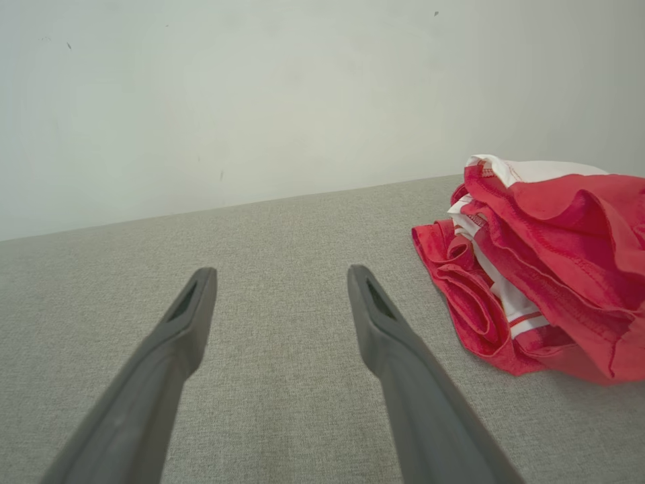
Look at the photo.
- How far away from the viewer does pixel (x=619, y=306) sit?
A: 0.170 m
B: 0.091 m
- A: 0.170 m
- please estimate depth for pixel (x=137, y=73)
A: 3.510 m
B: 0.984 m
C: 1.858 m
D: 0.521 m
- D: 0.521 m
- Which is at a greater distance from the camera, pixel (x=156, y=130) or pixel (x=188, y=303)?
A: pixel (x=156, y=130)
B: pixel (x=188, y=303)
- A: pixel (x=156, y=130)
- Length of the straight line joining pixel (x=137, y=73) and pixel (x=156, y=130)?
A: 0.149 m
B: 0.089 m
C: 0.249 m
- B: 0.089 m
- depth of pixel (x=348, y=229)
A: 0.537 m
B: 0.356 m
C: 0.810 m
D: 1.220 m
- B: 0.356 m
